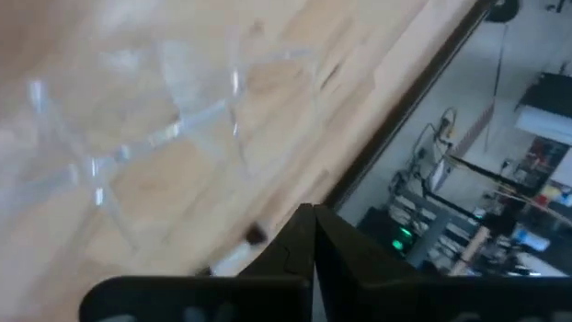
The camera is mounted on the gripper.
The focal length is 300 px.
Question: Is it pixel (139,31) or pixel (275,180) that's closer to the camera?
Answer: That would be pixel (139,31).

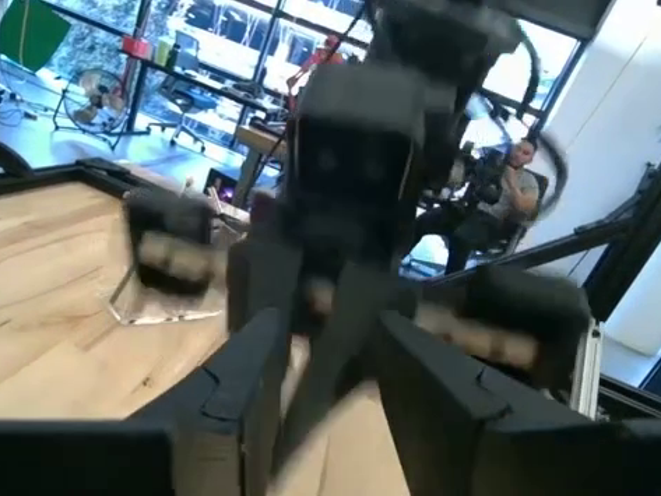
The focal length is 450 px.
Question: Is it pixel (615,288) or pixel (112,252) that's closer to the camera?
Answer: That would be pixel (112,252).

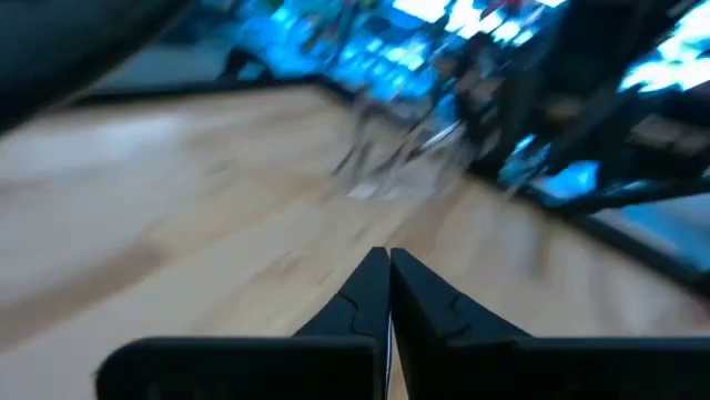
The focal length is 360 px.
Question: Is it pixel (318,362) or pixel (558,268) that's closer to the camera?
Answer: That would be pixel (318,362).

